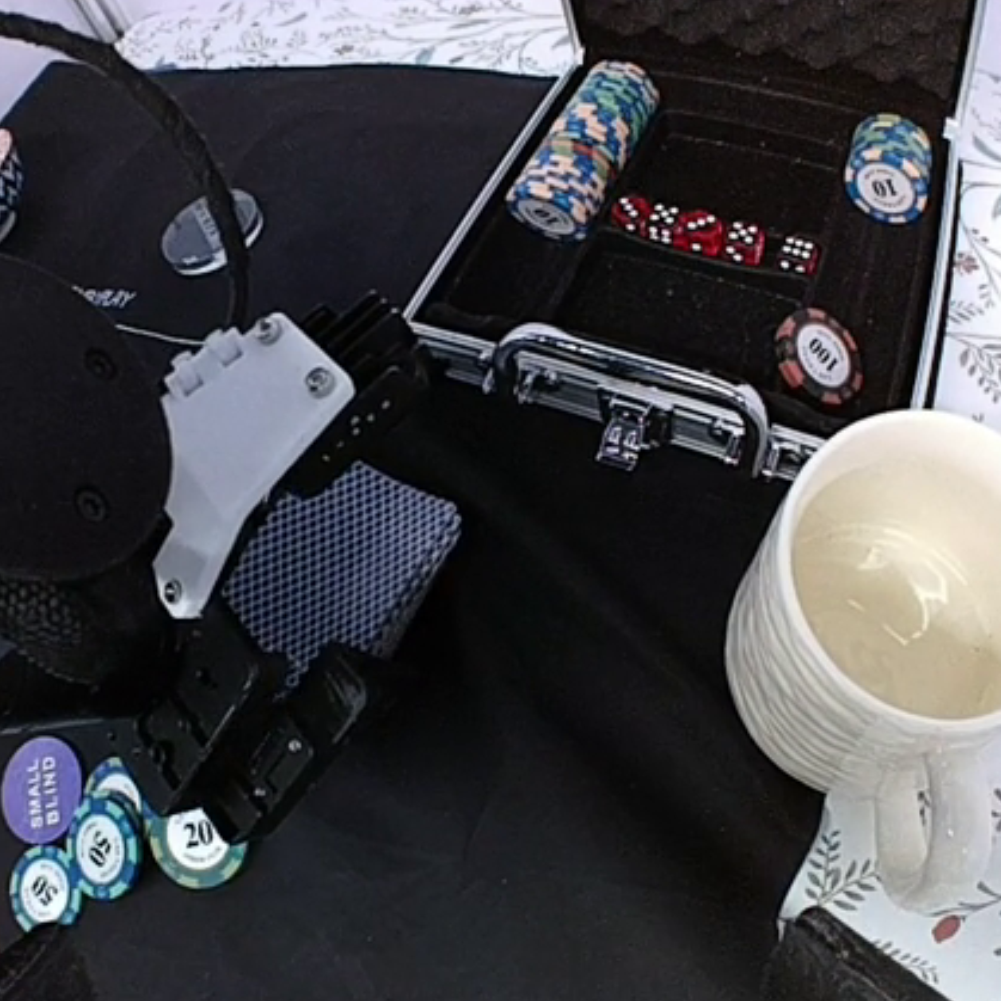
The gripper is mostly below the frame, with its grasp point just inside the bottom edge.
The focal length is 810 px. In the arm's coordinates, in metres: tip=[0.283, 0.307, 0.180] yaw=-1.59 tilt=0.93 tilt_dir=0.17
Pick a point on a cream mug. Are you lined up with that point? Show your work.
Cream mug: pixel (906, 619)
Going straight down, the gripper lands at: (565, 945)
Error right in the image ≈ 0.128 m
Error up in the image ≈ 0.092 m
Image right, in the arm's axes = (cos(yaw), sin(yaw)) = (cos(-1.59), sin(-1.59)) = (-0.019, -1.000)
Image up, in the arm's axes = (-sin(yaw), cos(yaw)) = (1.000, -0.019)
Move = error right × image right + error up × image up = 0.128 × (-0.019, -1.000) + 0.092 × (1.000, -0.019) = (0.090, -0.130) m
Target = tip + move = (0.283, 0.307) + (0.090, -0.130) = (0.373, 0.177) m
Distance to move = √(0.090² + (-0.130)²) = 0.158 m
Lined up (within 0.02 m)? 0.158 ≥ 0.02, so no
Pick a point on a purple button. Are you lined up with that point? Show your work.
Purple button: pixel (41, 782)
Going straight down, the gripper lands at: (565, 945)
Error right in the image ≈ -0.212 m
Error up in the image ≈ 0.063 m
Image right, in the arm's axes = (cos(yaw), sin(yaw)) = (cos(-1.59), sin(-1.59)) = (-0.019, -1.000)
Image up, in the arm's axes = (-sin(yaw), cos(yaw)) = (1.000, -0.019)
Move = error right × image right + error up × image up = -0.212 × (-0.019, -1.000) + 0.063 × (1.000, -0.019) = (0.067, 0.211) m
Target = tip + move = (0.283, 0.307) + (0.067, 0.211) = (0.350, 0.518) m
Distance to move = √(0.067² + 0.211²) = 0.221 m
Lined up (within 0.02 m)? 0.221 ≥ 0.02, so no
